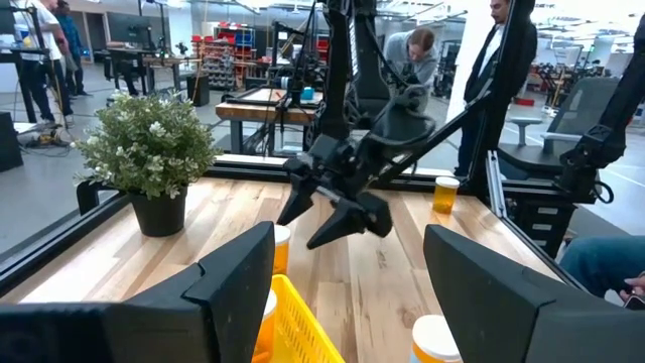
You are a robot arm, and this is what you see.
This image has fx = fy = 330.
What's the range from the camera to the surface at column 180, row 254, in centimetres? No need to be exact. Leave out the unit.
46

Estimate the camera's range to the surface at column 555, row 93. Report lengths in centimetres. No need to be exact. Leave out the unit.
377

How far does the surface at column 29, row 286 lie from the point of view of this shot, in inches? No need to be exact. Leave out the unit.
15

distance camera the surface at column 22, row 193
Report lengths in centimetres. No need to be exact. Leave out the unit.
239

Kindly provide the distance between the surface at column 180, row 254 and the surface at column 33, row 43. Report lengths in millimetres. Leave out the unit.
4090

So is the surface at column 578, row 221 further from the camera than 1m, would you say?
yes

